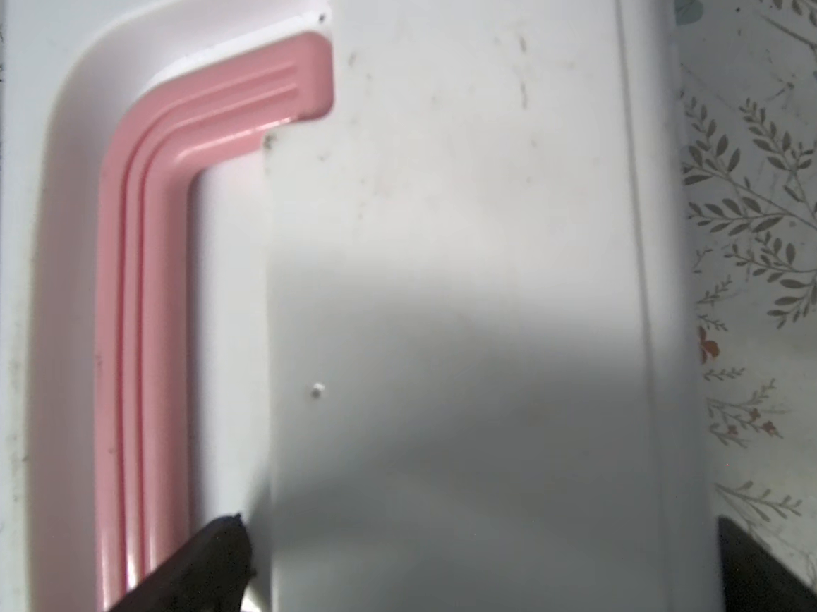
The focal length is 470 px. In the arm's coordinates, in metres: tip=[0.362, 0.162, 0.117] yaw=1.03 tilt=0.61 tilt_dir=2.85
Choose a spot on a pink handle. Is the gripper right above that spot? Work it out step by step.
Pink handle: at (200, 119)
Going straight down, the gripper lands at: (469, 546)
Gap right in the picture ≈ -0.051 m
Gap up in the picture ≈ 0.080 m
Picture right, in the arm's axes = (cos(yaw), sin(yaw)) = (cos(1.03), sin(1.03)) = (0.515, 0.857)
Picture up, in the arm's axes = (-sin(yaw), cos(yaw)) = (-0.857, 0.515)
Move = gap right × picture right + gap up × picture up = -0.051 × (0.515, 0.857) + 0.080 × (-0.857, 0.515) = (-0.095, -0.003) m
Target = tip + move = (0.362, 0.162) + (-0.095, -0.003) = (0.267, 0.159) m
Distance to move = √((-0.095)² + (-0.003)²) = 0.095 m
Lined up (within 0.02 m)? 0.095 ≥ 0.02, so no
